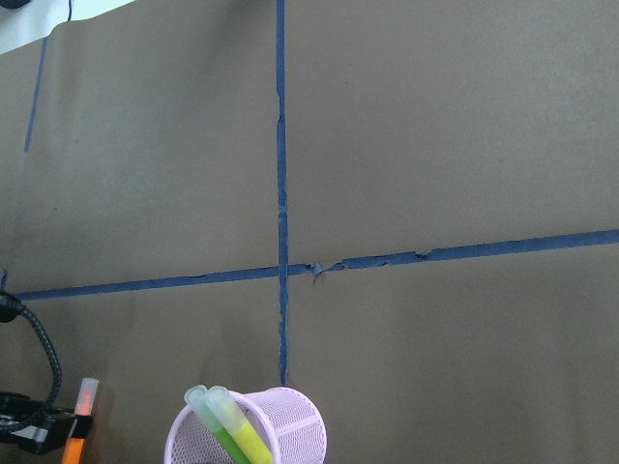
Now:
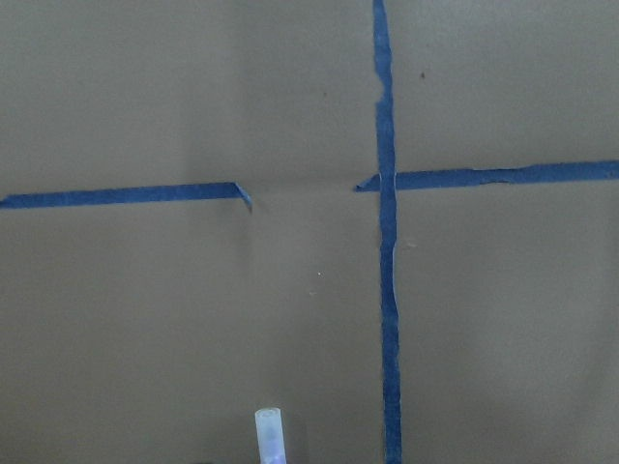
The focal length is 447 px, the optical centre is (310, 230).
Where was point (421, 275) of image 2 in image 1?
out of view
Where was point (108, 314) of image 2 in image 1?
[542, 348]
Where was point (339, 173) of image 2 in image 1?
out of view
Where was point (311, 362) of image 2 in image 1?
out of view
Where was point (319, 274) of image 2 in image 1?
out of view
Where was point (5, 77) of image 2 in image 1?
[429, 163]
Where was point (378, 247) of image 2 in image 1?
out of view
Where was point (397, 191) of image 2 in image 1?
out of view
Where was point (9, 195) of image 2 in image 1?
[432, 250]
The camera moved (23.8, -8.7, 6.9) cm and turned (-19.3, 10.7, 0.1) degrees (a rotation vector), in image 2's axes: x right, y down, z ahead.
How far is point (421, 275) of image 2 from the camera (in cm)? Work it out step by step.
Same point in image 1: out of view, so can't triangulate
Depth by eye ≈ 25.1 cm
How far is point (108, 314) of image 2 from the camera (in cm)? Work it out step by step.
Same point in image 1: (542, 348)
Lens distortion: small
Without the rotation = (542, 348) rotated by (19.3, -10.7, -0.1) degrees = (439, 191)
Shift in x = 439 - 108 = 331 px
Pixels from centre = 439 - 310 = 129 px
Depth = (focal length × move right - pixels from centre × move ahead) / shift = (447 × 23.8 - 129 × 6.9) / 331 = (10638.6 - 890.1) / 331 = 9748.5 / 331 = 29.5 cm
